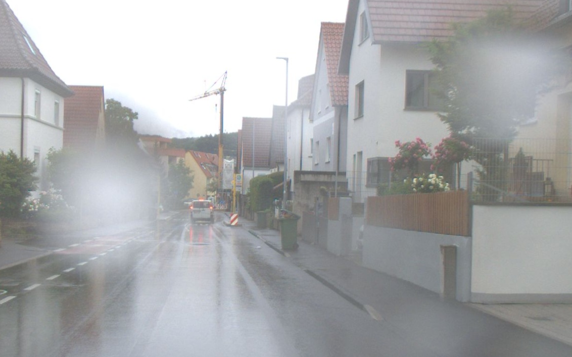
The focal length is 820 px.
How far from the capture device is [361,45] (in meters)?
32.8

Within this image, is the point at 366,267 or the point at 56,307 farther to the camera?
the point at 56,307

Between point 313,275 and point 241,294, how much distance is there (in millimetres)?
39528

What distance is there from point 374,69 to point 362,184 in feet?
16.0

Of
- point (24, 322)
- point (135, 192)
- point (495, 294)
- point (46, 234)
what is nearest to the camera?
point (495, 294)

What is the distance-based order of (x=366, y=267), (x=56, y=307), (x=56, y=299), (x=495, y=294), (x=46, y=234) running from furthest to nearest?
(x=56, y=307), (x=56, y=299), (x=46, y=234), (x=366, y=267), (x=495, y=294)

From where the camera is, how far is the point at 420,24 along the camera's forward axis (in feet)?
95.7

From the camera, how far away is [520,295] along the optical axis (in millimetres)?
12223

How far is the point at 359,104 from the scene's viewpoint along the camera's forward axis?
33.9 m

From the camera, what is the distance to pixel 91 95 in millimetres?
60568

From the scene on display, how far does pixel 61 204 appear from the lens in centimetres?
3641

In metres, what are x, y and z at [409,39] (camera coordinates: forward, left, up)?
(28.59, -4.19, 4.53)

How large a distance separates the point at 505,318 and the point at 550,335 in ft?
4.81

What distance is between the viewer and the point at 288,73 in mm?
40673

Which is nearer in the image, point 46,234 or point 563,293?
point 563,293

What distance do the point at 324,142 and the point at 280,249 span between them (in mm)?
17245

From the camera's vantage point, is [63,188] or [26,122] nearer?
[26,122]

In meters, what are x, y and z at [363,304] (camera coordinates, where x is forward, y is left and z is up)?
(12.63, -1.18, -1.84)

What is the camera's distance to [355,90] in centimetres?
3412

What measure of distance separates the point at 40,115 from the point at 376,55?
18.7 m

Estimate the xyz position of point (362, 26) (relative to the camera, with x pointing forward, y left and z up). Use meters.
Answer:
(33.35, -3.02, 5.82)

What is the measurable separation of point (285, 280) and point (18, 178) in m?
14.7

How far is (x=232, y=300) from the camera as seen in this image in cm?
5713
